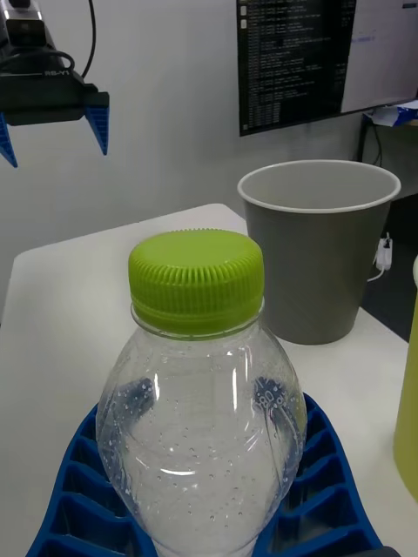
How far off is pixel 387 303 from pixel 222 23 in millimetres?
1542

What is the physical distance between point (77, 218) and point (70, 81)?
53.27 inches

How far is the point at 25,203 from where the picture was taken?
1.583 meters

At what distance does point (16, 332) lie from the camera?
2.034 ft

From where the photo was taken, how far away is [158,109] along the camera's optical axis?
5.366 ft

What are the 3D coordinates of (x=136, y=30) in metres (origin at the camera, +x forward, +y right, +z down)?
(1.449, -0.296, -1.079)

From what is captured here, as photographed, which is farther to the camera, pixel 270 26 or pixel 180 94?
pixel 180 94

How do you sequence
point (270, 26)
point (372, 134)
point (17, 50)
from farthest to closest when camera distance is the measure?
1. point (372, 134)
2. point (270, 26)
3. point (17, 50)

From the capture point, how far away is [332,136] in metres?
2.119

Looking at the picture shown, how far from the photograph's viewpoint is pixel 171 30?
1502mm

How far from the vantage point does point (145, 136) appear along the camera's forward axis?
1.669 metres

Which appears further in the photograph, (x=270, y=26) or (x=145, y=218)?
(x=145, y=218)

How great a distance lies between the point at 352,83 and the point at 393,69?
257 millimetres

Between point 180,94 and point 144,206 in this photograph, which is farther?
point 144,206

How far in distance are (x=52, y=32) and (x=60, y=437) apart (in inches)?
61.07

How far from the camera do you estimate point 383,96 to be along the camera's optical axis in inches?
68.65

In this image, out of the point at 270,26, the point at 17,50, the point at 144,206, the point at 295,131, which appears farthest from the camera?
the point at 295,131

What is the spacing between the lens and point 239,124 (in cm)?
148.6

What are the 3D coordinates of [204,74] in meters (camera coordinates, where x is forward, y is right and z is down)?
(1.645, -0.006, -1.005)

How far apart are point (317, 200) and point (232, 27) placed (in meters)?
1.489

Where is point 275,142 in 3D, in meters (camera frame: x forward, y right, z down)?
(1.979, 0.407, -0.809)

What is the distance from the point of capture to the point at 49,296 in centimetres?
71.1

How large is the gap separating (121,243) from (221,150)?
1197 millimetres
